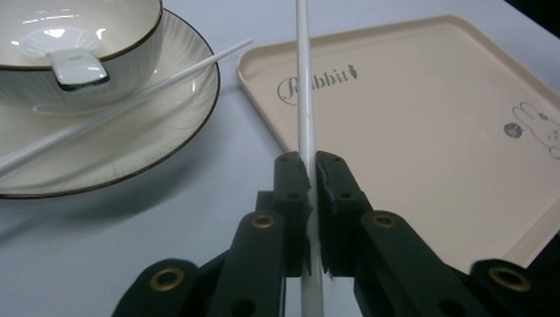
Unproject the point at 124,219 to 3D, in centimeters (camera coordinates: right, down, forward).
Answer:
(-9.2, 3.6, 16.9)

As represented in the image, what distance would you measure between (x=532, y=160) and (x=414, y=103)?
0.138m

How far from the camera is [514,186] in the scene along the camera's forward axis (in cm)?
26.8

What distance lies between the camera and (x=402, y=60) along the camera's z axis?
0.332 metres

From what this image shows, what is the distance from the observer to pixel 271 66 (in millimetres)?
270

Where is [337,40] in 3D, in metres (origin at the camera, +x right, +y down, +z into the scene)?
(0.062, -0.129, 0.312)

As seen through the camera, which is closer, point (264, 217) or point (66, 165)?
point (264, 217)

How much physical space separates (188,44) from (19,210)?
0.157m

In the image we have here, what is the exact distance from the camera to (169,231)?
172 mm

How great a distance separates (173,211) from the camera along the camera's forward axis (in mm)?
179

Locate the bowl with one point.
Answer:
(99, 60)

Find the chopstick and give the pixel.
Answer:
(304, 99)

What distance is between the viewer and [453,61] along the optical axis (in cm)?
36.2

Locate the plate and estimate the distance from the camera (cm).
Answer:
(164, 141), 19.0 cm

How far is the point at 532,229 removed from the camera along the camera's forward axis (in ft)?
0.803

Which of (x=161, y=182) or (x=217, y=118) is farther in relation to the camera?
(x=217, y=118)

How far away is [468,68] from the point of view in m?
0.363

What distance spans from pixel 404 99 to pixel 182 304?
11.76 inches

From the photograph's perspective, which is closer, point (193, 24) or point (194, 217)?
point (194, 217)

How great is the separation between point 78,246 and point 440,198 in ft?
0.847
